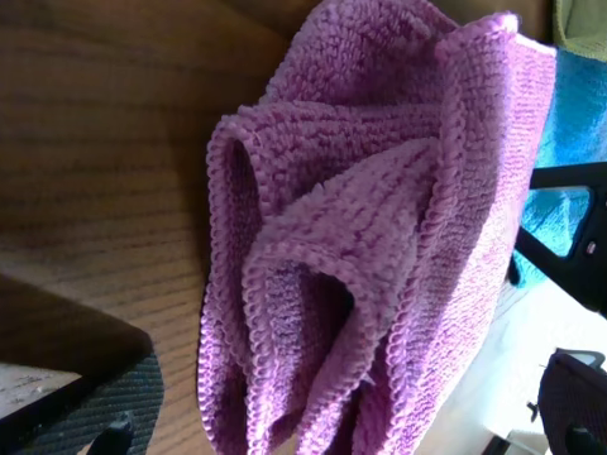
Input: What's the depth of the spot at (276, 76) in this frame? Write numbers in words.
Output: ten centimetres
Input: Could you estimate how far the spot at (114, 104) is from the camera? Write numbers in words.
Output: eight centimetres
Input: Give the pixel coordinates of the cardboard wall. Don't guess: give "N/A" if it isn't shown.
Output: N/A
